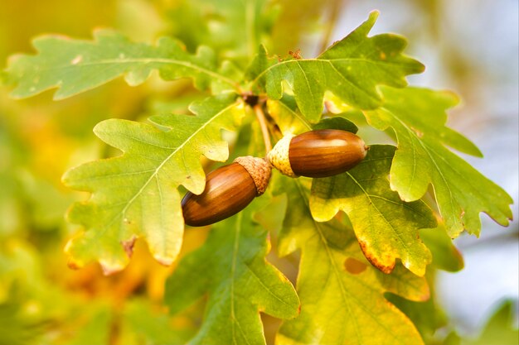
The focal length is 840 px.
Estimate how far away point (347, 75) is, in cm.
25.5
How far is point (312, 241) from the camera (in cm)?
27.5
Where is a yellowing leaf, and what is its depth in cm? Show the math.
Pixel: (106, 64)
Endpoints: (7, 69), (215, 61)
Span in pixels = √((215 - 7)² + (69 - 61)²) = 208 px
Real span ≈ 7.7 cm
Depth = focal length × real span / span in pixels = 840 × 7.7 / 208 = 31.1 cm
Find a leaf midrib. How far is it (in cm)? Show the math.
Pixel: (157, 170)
Endpoints: (96, 236), (234, 102)
Span in pixels = √((234 - 96)² + (236 - 102)²) = 192 px
Real span ≈ 5.5 cm
Depth = focal length × real span / span in pixels = 840 × 5.5 / 192 = 24.1 cm
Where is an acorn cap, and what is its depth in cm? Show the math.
Pixel: (282, 155)
Endpoints: (283, 136), (283, 174)
Span in pixels = 174 - 136 = 38 px
Real span ≈ 1.2 cm
Depth = focal length × real span / span in pixels = 840 × 1.2 / 38 = 26.5 cm
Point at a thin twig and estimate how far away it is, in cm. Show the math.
Pixel: (263, 126)
Endpoints: (258, 103), (269, 151)
Span in pixels = √((269 - 258)² + (151 - 103)²) = 49 px
Real span ≈ 1.7 cm
Depth = focal length × real span / span in pixels = 840 × 1.7 / 49 = 29.1 cm
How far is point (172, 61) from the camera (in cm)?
30.4
